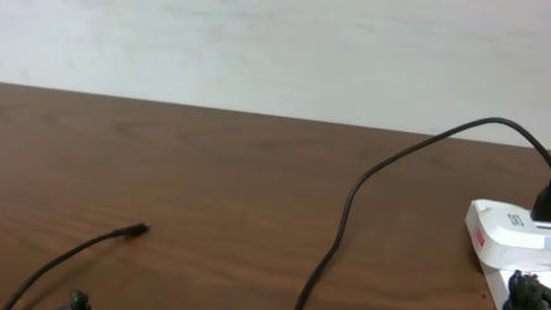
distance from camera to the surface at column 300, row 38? 57 centimeters
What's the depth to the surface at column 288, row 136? 57 centimeters
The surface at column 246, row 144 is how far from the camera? 55 centimeters
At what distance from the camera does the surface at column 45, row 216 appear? 39 centimeters
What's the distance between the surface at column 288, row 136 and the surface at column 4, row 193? 34 centimeters
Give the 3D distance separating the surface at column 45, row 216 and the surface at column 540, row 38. 61 centimeters
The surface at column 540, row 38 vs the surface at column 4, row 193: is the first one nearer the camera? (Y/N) N
